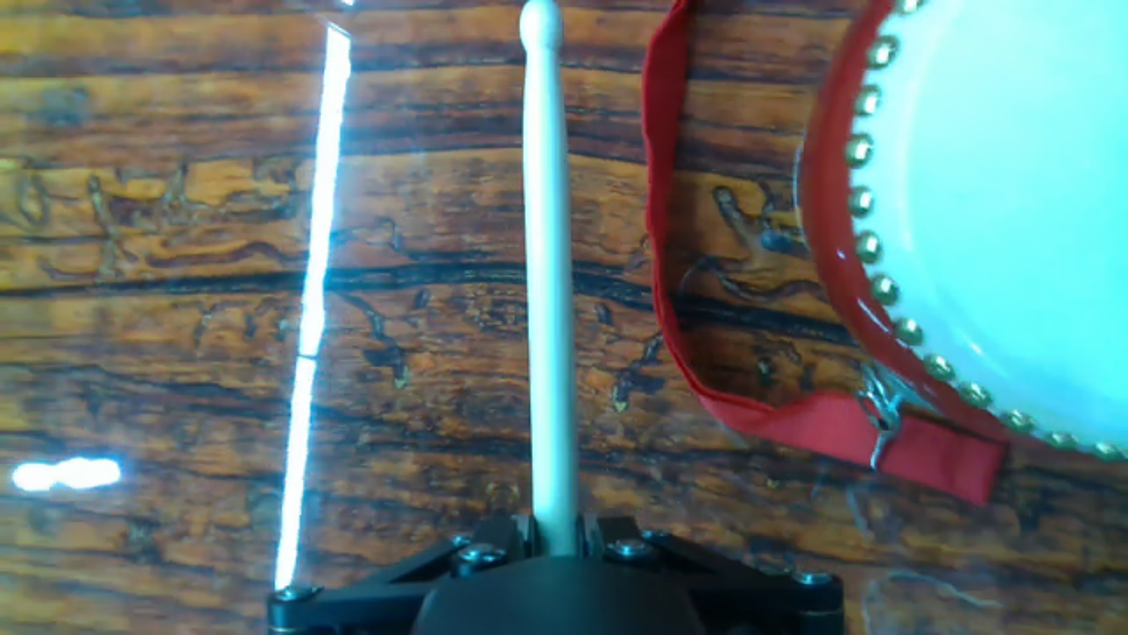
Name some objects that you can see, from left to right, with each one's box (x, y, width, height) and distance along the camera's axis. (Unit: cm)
1. red fabric strap: [643, 0, 363, 504]; 32.5 cm
2. red drum: [798, 0, 330, 459]; 20.8 cm

